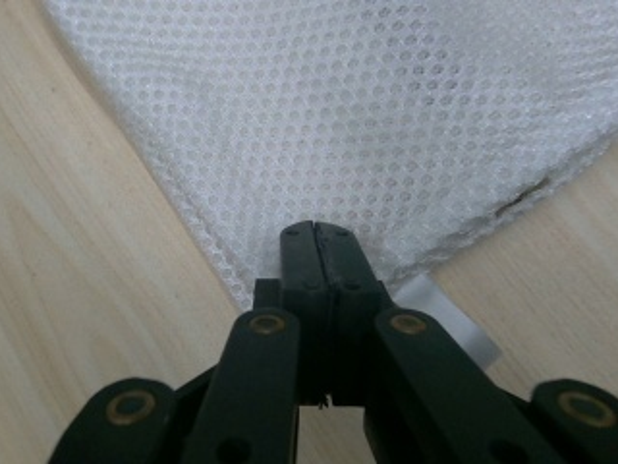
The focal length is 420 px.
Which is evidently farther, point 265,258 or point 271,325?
point 265,258

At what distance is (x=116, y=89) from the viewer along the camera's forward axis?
0.122m

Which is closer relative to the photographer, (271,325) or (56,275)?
(271,325)

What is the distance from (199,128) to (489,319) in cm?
9.7

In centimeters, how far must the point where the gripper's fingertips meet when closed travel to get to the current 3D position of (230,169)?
3.4

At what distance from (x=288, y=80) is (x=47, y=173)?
7.9 centimetres

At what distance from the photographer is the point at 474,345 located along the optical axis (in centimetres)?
11.4

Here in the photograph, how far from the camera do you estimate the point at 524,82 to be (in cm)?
11.6

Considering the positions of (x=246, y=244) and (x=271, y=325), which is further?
(x=246, y=244)

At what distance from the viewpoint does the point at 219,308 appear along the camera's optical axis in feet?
0.390

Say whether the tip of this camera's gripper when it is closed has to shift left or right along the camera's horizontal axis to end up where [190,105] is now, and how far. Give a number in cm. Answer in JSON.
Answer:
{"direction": "left", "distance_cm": 3.5}

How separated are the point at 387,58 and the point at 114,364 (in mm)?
117

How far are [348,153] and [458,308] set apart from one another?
0.052 m

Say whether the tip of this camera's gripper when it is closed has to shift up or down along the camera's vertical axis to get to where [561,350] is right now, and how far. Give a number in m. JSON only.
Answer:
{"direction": "down", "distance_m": 0.025}

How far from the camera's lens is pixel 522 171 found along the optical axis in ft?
0.374

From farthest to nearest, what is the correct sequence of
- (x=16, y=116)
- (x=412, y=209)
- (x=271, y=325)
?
(x=16, y=116)
(x=412, y=209)
(x=271, y=325)

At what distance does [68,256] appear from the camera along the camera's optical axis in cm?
12.2

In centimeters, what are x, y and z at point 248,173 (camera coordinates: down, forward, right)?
(-1.7, 11.9, -1.8)

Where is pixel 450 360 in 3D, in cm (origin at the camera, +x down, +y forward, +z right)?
(1.7, 5.9, 1.9)

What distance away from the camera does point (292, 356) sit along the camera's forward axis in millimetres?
56

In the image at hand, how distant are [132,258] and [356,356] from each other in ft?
0.258

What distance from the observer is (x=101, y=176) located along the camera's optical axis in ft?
0.404

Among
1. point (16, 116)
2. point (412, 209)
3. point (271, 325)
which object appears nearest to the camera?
point (271, 325)

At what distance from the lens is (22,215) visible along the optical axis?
0.123 metres

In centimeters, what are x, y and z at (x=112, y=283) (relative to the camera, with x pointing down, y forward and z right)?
(1.5, 12.1, -5.9)

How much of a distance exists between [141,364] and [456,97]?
0.116 meters

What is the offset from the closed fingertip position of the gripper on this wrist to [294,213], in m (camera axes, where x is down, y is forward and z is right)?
(-0.011, -0.005, -0.004)
